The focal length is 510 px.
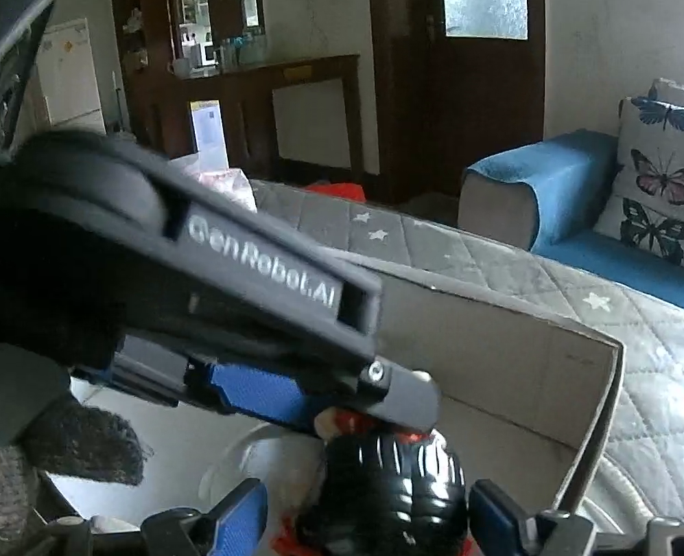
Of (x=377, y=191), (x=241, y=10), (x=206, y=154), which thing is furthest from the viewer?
(x=206, y=154)

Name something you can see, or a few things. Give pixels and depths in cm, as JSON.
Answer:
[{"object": "toy car", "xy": [388, 508], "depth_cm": 11.4}]

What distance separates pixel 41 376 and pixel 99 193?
5.9cm

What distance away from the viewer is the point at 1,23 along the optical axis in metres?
0.093

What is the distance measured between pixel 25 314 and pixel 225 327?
0.048 metres

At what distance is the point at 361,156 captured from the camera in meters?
2.580

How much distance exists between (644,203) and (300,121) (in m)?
2.010

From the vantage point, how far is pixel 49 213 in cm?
7.4

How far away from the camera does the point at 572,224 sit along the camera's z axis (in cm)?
122.5

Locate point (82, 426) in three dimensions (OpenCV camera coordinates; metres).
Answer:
(-0.066, 0.035, 0.113)

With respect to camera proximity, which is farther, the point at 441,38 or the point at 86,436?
the point at 441,38

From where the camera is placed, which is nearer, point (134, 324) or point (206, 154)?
point (134, 324)

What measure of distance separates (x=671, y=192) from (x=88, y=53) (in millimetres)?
4182

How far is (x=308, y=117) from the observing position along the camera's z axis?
107.15 inches

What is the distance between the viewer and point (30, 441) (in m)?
0.107

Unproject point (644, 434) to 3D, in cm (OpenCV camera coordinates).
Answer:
(16.6, 8.0, 23.4)

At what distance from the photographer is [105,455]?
11.3cm

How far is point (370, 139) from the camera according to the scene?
2506 mm
